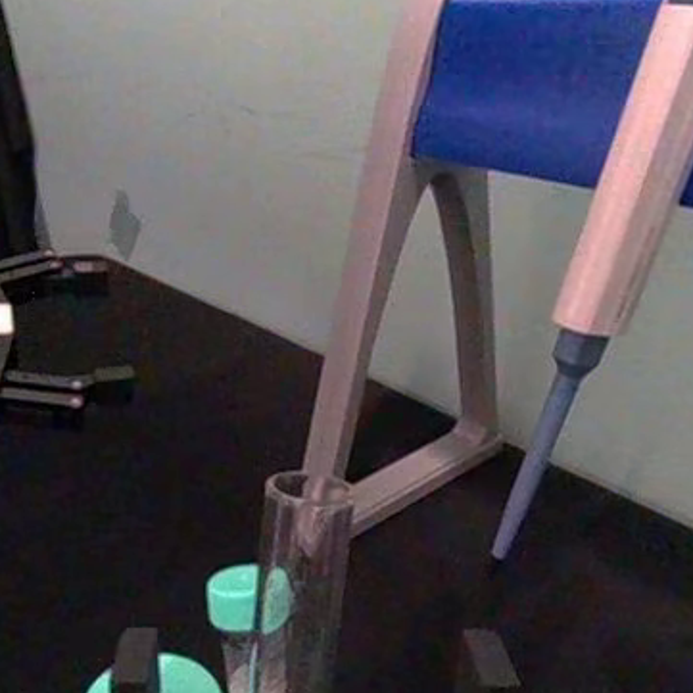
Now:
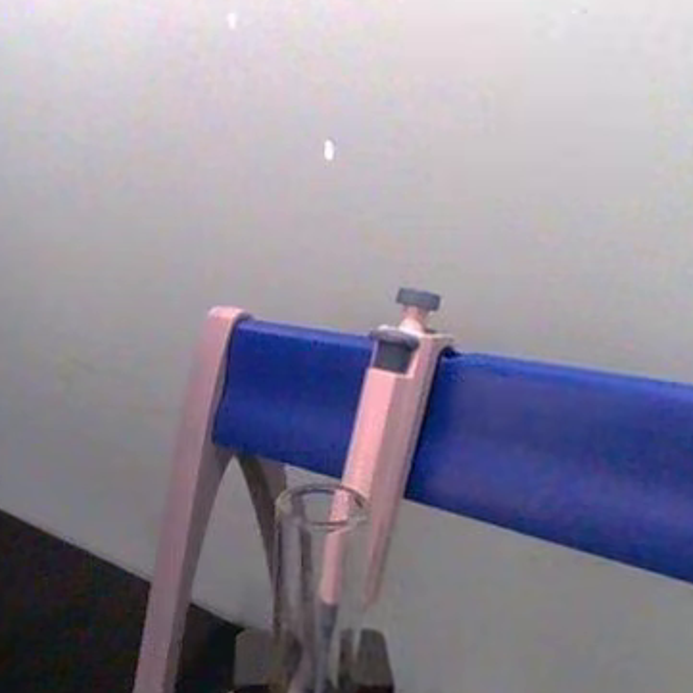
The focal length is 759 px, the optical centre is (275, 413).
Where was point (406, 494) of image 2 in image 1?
[683, 199]
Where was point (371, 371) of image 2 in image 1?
[665, 9]
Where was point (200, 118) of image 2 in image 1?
out of view
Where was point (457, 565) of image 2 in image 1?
[692, 326]
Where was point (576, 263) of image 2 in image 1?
out of view
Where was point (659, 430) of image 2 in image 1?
out of view
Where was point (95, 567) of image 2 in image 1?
[252, 335]
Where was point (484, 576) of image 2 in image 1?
out of view
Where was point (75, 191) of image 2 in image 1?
out of view
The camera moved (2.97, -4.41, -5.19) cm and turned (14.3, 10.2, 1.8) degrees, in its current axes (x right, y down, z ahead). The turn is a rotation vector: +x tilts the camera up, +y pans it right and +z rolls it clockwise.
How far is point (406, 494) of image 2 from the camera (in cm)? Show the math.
Same point in image 1: (683, 199)
Lens distortion: small
Without the rotation = (683, 199) rotated by (-14.3, -10.2, -1.8) degrees = (508, 393)
Parallax in x = 508 − 406 = 102 px
Pixels from centre = 508 − 275 = 233 px
Depth = (focal length × move right − pixels from centre × move ahead) ÷ parallax = (759 × 2.97 − 233 × (-5.19)) ÷ 102 = (2254.23 − (-1209.27)) ÷ 102 = 3463.5 ÷ 102 = 34.0 cm
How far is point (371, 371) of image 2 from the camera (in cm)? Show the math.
Same point in image 1: (665, 9)
Lens distortion: small
Without the rotation = (665, 9) rotated by (-14.3, -10.2, -1.8) degrees = (473, 237)
Parallax in y = 237 − 371 = -134 px
Pixels from centre = 237 − 413 = -176 px
Depth = (focal length × move down − pixels from centre × move ahead) ÷ parallax = (759 × (-4.41) − (-176) × (-5.19)) ÷ (-134) = (-3347.19 − 913.44) ÷ (-134) = -4260.63 ÷ (-134) = 31.8 cm
